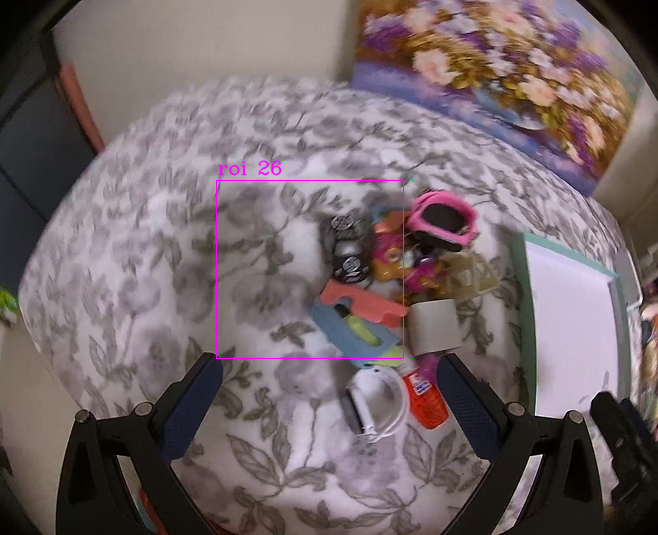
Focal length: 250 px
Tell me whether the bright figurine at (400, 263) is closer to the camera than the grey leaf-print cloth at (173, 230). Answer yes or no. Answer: Yes.
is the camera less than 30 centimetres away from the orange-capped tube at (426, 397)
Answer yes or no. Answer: Yes.
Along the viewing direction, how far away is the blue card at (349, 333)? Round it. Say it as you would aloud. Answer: Eighteen centimetres.
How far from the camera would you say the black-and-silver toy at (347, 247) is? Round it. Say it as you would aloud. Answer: Twenty-one centimetres.
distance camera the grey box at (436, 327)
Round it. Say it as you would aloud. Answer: Eighteen centimetres.
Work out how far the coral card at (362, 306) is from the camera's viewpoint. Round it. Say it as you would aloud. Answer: Nineteen centimetres.
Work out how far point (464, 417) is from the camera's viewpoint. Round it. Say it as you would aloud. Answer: Eight centimetres.
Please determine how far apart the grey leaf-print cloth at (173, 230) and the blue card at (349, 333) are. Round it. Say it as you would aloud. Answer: Twenty-three centimetres.
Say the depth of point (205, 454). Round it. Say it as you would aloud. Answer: Sixteen centimetres.
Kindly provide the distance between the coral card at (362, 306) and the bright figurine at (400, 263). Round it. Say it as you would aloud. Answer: Five centimetres.
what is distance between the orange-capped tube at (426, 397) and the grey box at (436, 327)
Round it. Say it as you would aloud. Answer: Six centimetres.
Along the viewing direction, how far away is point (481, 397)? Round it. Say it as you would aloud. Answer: Seven centimetres.
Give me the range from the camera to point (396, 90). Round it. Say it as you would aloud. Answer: Thirty-six centimetres.
